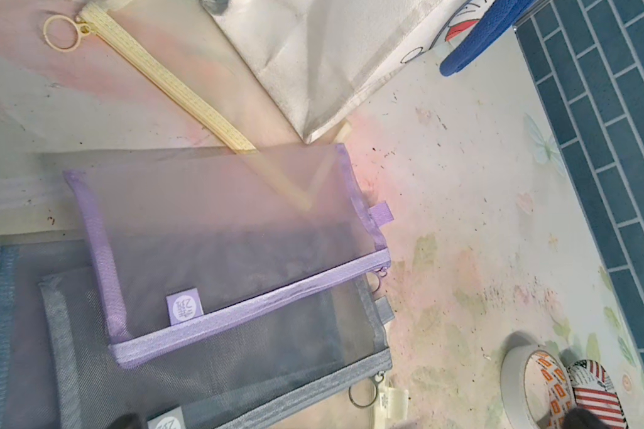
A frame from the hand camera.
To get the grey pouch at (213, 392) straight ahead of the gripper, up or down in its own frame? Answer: down
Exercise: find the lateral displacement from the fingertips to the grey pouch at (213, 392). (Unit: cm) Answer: left by 9.5 centimetres
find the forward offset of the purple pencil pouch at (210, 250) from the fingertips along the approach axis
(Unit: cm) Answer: 19.8 centimetres
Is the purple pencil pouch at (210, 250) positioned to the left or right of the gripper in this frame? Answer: left
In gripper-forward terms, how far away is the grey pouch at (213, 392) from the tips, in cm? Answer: 13.3 centimetres
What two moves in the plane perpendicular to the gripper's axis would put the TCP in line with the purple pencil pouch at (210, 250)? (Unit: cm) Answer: left by 10.8 centimetres, down by 10.2 centimetres
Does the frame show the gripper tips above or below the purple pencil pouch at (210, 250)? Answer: below
